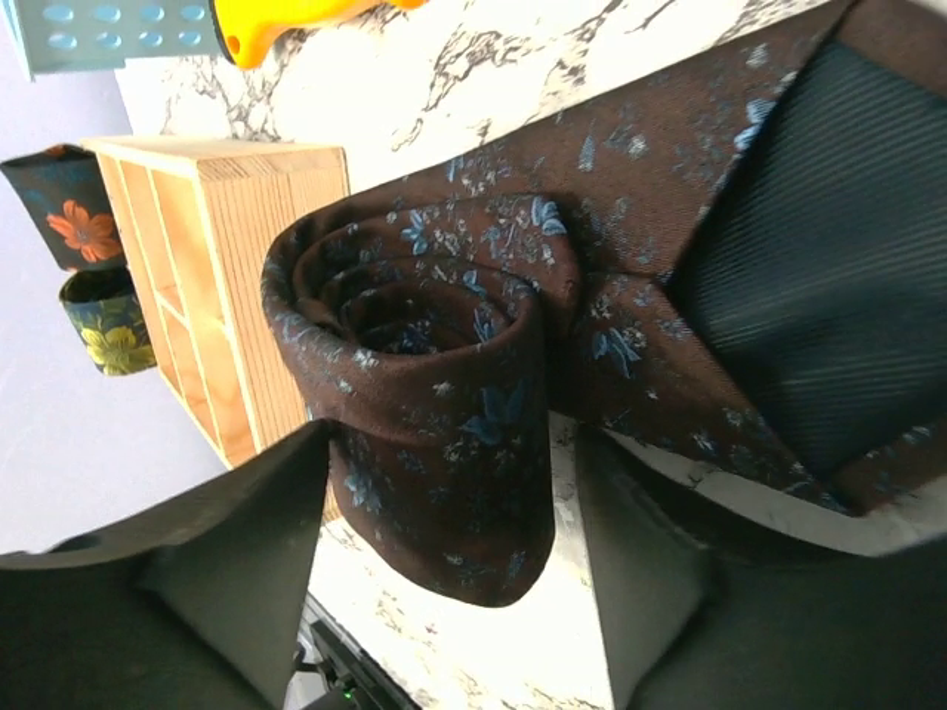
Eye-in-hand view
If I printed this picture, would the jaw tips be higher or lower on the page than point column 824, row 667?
Higher
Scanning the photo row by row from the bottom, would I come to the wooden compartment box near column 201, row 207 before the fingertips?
Nope
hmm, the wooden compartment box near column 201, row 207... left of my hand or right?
Left
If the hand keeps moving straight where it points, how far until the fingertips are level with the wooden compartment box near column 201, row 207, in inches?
3 in
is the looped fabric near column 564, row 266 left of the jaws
Nope
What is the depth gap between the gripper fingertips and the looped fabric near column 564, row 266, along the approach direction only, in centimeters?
1 cm
